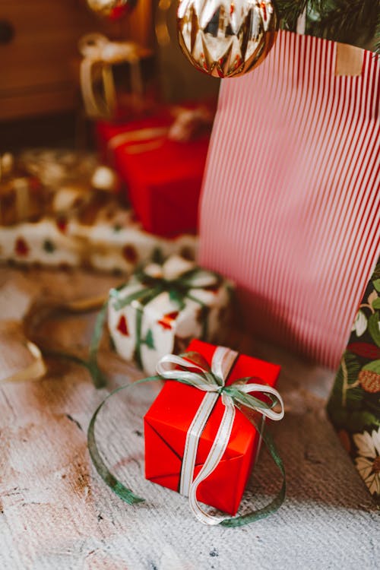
1. Estimate the red wrapped present near (202,428)'s real width, not how big it looks in the image.
1. 149 mm 2. 76 mm
2
2. camera to the white satin ribbon near (204,415) distance pls
1. 786 mm 2. 532 mm
2
3. How much distance separates the camera from the blurred red gift box near (160,165)?
1. 692 mm 2. 398 mm
1
